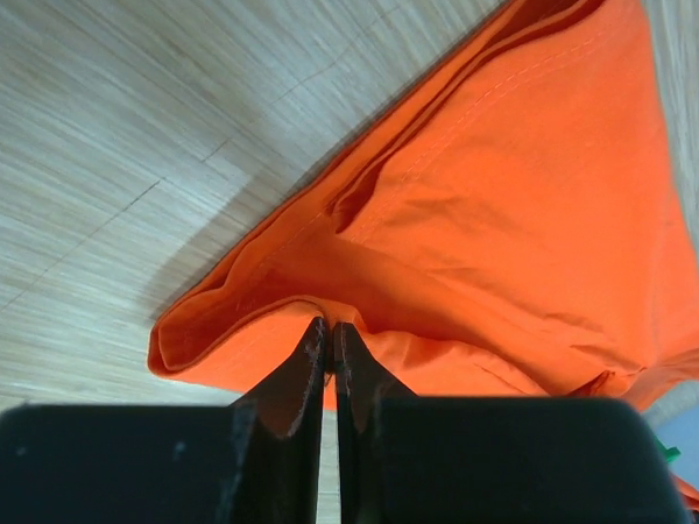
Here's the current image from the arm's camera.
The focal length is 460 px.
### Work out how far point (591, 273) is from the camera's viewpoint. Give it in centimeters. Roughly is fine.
27 centimeters.

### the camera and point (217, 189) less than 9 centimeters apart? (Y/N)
N.

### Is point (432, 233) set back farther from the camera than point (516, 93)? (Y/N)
Y.

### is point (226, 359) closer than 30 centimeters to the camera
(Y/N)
Y.

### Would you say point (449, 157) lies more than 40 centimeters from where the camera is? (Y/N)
N.

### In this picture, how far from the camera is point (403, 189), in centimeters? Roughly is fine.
17 centimeters.

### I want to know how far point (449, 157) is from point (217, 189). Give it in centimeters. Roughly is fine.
8 centimeters.

